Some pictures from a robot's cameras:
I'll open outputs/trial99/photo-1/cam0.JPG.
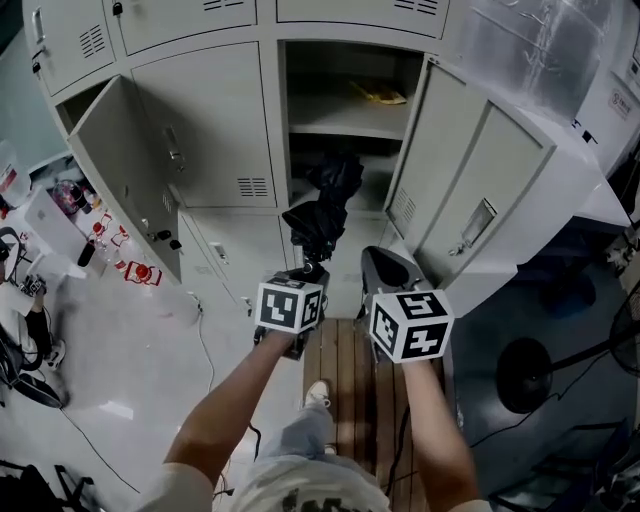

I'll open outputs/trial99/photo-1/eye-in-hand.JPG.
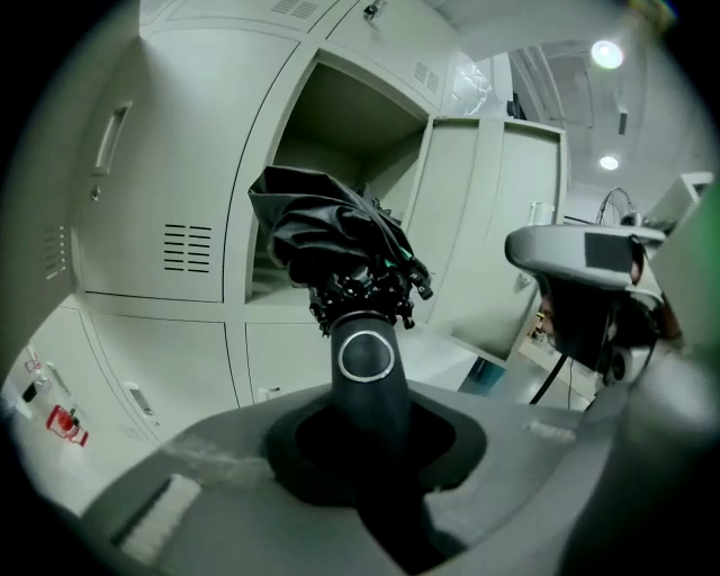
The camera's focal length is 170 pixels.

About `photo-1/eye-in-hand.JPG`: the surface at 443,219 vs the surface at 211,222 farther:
The surface at 443,219.
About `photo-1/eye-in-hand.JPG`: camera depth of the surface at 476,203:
8.7 inches.
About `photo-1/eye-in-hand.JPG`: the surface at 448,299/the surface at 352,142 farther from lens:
The surface at 352,142.
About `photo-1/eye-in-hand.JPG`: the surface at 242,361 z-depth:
9.2 inches.
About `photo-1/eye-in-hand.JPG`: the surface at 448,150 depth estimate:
9.6 inches.
